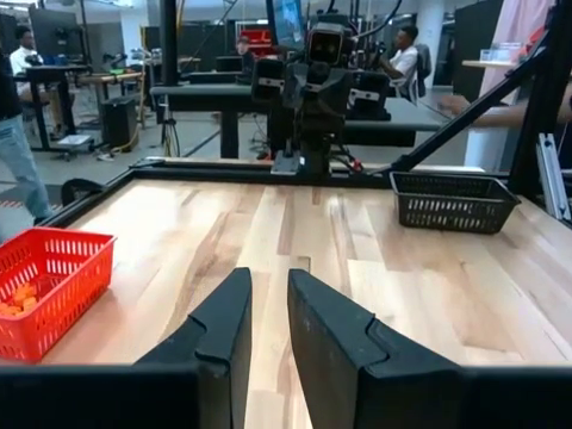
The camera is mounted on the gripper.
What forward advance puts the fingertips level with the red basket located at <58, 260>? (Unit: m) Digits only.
0.292
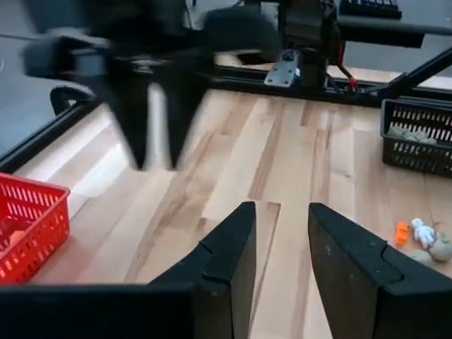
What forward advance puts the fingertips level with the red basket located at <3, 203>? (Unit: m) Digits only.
0.223
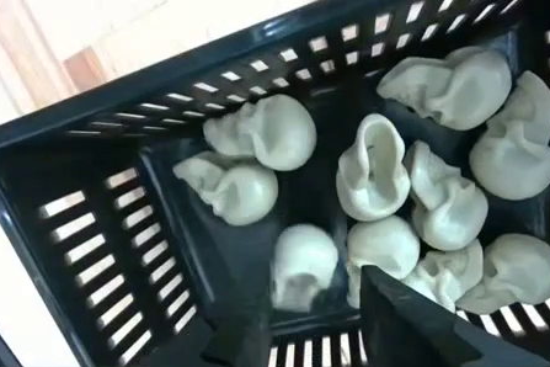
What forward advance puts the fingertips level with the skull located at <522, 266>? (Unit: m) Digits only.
0.017
